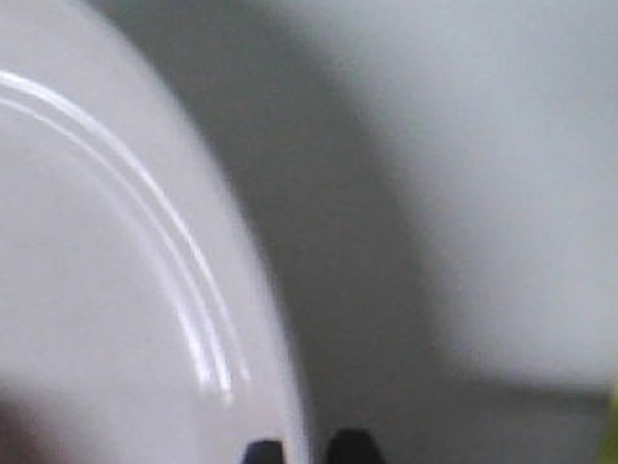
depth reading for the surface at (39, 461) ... 154 millimeters
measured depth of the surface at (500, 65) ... 147 millimeters
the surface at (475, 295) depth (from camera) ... 140 millimeters
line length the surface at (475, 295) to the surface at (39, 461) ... 76 millimeters
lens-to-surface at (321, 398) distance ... 148 millimeters
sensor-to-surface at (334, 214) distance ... 154 millimeters
